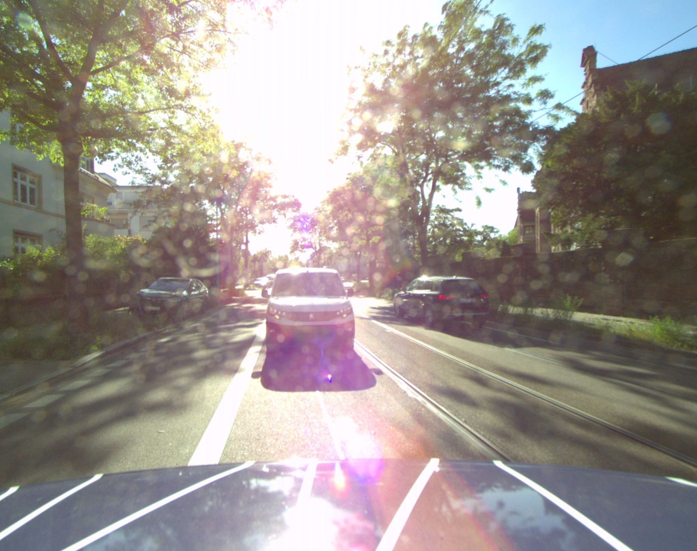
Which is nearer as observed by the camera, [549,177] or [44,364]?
[44,364]

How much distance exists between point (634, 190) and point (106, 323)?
18.7m

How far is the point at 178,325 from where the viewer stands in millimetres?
12466

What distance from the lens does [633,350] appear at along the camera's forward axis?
8.19 metres

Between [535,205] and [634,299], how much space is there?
30.6 ft

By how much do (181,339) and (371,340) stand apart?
531cm

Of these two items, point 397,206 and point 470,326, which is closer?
point 470,326

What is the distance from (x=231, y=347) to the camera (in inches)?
334

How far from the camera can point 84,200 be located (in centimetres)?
2196

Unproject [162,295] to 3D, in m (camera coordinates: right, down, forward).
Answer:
(-6.86, 0.72, 12.44)

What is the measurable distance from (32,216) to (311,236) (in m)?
63.3

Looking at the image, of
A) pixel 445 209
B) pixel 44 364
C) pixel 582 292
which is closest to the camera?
pixel 44 364

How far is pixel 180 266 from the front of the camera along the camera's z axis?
1120 inches

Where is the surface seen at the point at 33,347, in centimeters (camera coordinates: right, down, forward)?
(-650, 147, 672)

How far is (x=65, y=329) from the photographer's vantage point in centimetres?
771

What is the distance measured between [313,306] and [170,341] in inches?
194

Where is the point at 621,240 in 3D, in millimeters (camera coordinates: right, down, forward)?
(8399, -1067, 12139)

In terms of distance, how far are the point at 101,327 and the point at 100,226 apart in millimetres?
16864

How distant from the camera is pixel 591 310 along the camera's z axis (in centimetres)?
1332

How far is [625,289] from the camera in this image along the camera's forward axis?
39.8 ft

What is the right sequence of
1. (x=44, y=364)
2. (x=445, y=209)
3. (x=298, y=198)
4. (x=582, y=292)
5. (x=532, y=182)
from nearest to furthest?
(x=44, y=364)
(x=582, y=292)
(x=532, y=182)
(x=298, y=198)
(x=445, y=209)

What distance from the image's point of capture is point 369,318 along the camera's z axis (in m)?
14.4

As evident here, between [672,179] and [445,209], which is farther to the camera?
[445,209]
